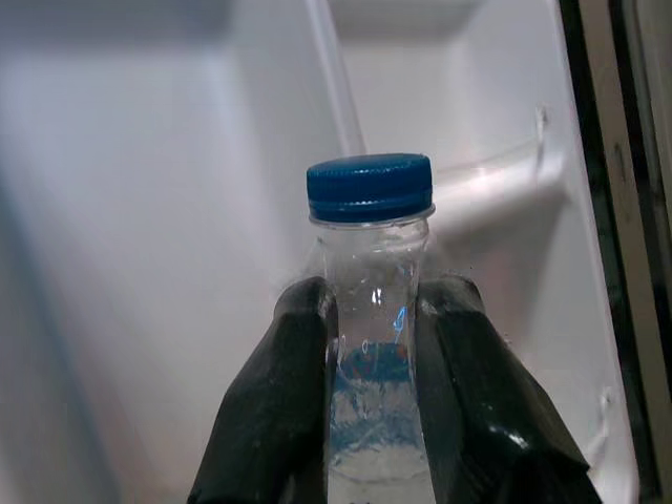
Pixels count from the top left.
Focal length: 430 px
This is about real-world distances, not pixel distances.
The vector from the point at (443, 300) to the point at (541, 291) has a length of 24.6 centimeters.
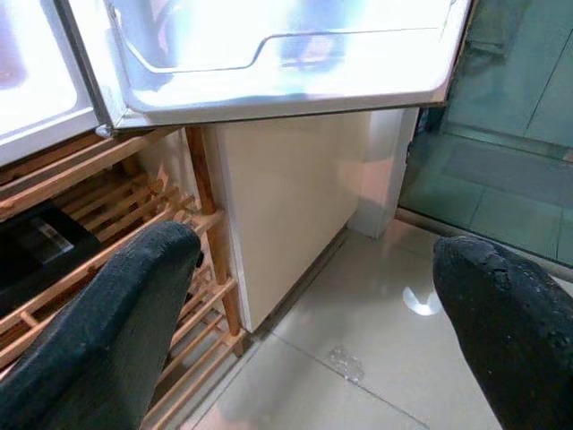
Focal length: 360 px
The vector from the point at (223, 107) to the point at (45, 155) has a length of 21.7 centimeters.
